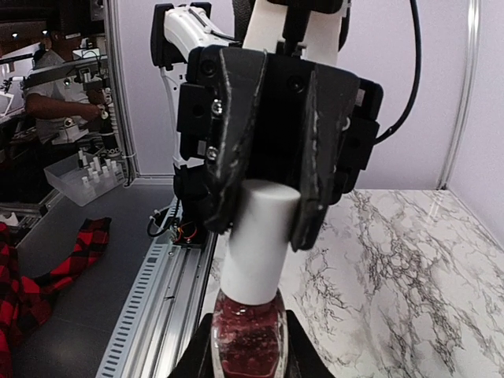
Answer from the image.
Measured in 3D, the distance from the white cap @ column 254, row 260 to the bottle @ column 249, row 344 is 1 inch.
